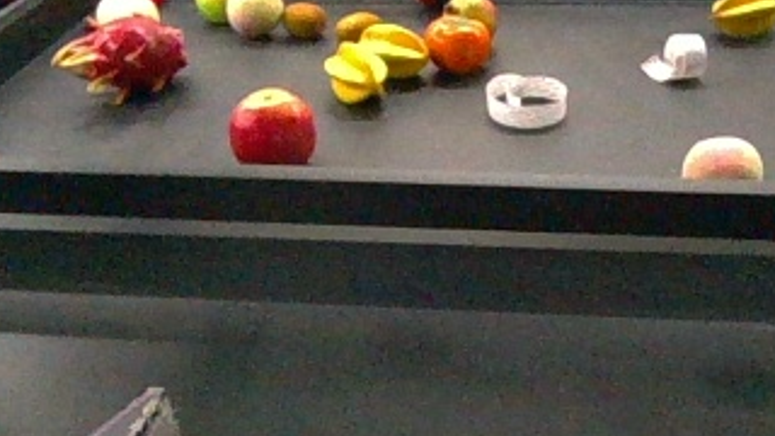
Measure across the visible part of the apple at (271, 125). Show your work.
True span ≈ 9.3 cm
Endpoints: (228, 125), (313, 125)
Span in pixels = 313 - 228 = 85 px
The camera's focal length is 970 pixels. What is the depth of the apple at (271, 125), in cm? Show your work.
Distance = focal length · true span / span in pixels = 970 · 9.3 / 85 = 106.1 cm
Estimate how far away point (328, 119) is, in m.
1.193
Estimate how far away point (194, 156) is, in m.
1.116
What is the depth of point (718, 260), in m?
0.800
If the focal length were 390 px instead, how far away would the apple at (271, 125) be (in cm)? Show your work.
Distance = focal length · true span / span in pixels = 390 · 9.3 / 85 = 42.7 cm
